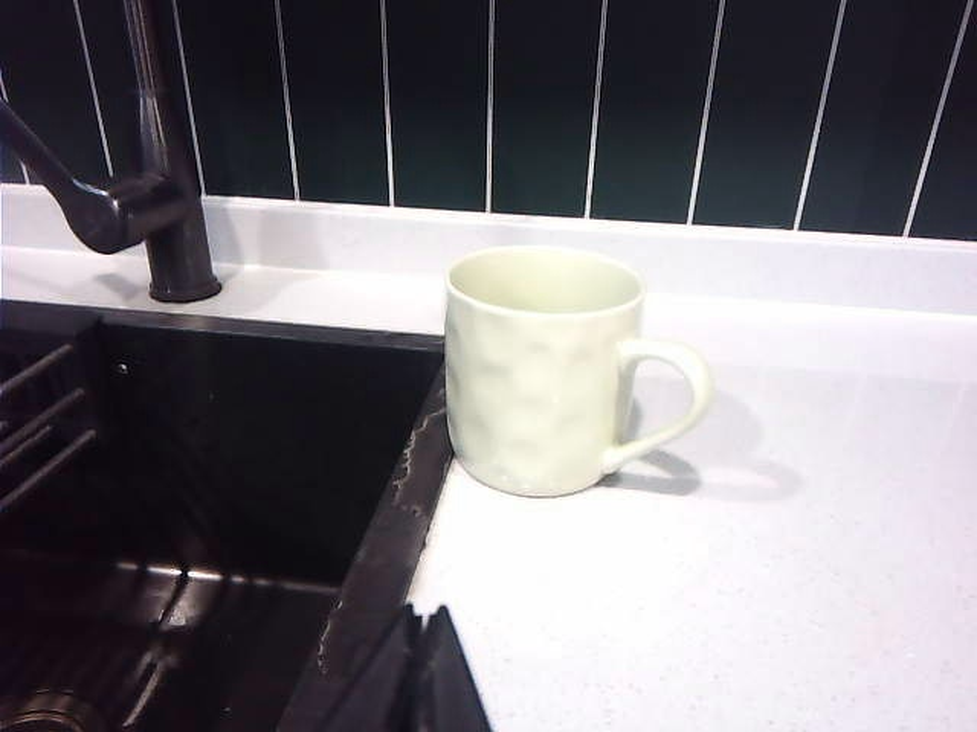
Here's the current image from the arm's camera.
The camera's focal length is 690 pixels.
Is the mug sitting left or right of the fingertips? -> right
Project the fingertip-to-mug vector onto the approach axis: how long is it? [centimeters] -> 17.3
